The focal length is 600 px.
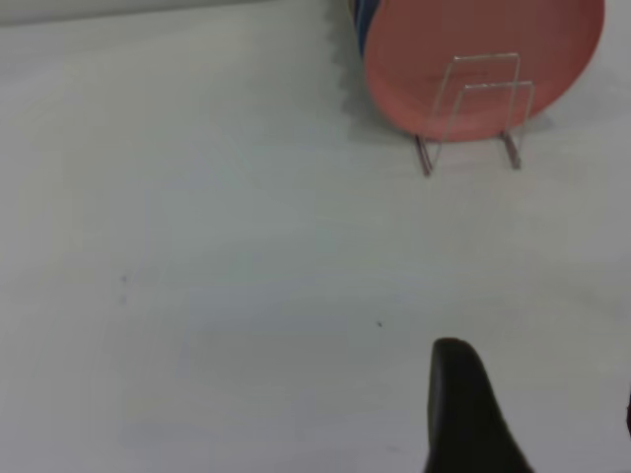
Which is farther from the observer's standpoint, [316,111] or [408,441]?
[316,111]

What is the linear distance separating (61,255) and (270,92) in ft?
0.819

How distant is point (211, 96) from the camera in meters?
0.596

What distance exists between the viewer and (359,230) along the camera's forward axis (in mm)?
494

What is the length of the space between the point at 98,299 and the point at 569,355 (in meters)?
0.346

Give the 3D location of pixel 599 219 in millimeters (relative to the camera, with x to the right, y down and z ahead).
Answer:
(226, -20, 496)

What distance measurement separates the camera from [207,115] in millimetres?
579

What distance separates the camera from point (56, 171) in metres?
0.541

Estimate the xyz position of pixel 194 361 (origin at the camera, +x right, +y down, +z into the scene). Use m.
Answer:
(-0.090, 0.083, 0.428)

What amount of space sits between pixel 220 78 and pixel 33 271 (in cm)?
26.2

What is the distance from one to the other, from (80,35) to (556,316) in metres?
0.561

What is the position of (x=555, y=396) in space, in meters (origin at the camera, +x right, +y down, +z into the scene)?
(0.156, 0.103, 0.407)

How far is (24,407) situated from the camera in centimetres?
41.2

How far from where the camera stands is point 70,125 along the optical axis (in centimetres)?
57.5

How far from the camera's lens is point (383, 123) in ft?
1.857

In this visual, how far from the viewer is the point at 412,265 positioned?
1.547 feet

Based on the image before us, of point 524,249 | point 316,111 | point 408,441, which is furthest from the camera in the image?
point 316,111

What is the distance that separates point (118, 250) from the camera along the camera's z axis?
488 mm

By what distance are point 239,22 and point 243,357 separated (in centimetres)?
40.6

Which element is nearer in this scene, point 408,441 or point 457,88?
point 408,441

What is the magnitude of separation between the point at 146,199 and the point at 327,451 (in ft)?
0.870

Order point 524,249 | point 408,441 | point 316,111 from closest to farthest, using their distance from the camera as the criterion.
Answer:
point 408,441 < point 524,249 < point 316,111
